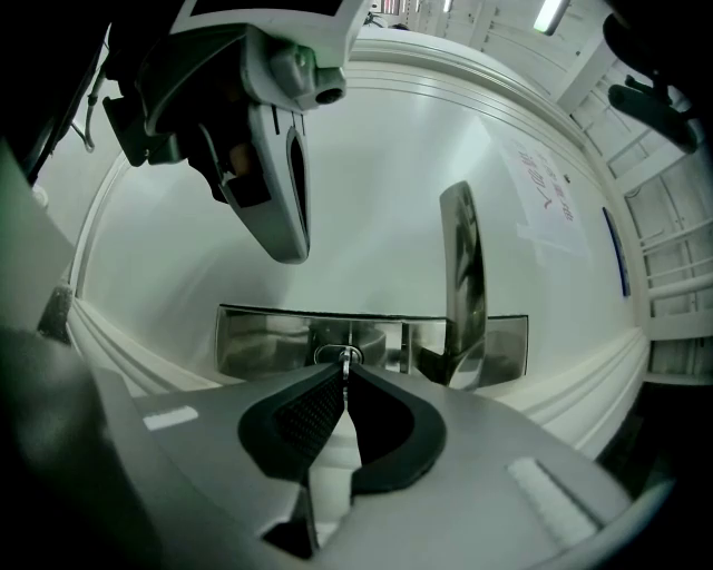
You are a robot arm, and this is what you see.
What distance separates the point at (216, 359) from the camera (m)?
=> 0.134m.
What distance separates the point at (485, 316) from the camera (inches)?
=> 2.9in.
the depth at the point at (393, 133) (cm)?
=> 18.9cm.
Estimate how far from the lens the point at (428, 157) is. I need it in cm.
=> 17.9cm.
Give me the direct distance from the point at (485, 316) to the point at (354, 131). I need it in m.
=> 0.266m.
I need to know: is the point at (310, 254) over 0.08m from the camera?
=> Yes.
